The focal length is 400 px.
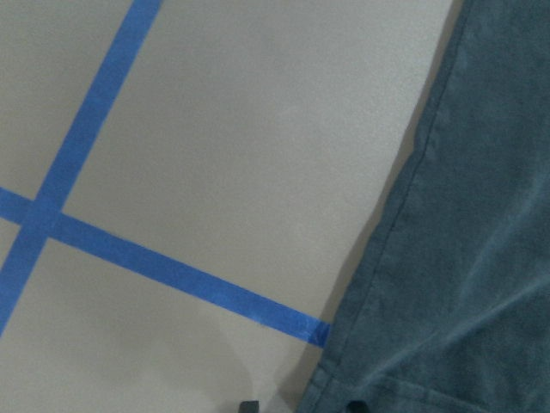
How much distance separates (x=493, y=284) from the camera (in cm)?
16.7

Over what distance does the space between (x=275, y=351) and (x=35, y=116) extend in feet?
0.418

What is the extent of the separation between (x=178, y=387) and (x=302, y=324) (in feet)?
0.176

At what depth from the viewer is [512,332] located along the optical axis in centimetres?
17.2

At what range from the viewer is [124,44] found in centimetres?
15.3

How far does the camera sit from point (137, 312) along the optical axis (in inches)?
5.97

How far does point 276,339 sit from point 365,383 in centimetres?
3.9

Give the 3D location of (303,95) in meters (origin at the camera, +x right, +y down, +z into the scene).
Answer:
(0.011, -0.046, 0.162)

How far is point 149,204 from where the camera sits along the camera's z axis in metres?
0.153

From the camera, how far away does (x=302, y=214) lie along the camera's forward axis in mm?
161

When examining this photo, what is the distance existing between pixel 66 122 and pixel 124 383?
100 millimetres

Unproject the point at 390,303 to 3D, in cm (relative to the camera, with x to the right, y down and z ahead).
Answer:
(4.6, 3.8, 16.0)

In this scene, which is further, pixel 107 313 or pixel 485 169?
pixel 485 169

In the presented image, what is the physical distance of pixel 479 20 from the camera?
17.3 cm

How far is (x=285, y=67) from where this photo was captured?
0.529 feet

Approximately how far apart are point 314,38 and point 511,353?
157mm

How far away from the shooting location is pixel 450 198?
16.7 centimetres

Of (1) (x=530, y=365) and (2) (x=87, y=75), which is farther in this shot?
(1) (x=530, y=365)

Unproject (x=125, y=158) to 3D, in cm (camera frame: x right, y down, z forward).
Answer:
(-5.7, -1.9, 15.2)

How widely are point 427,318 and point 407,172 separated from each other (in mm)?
60
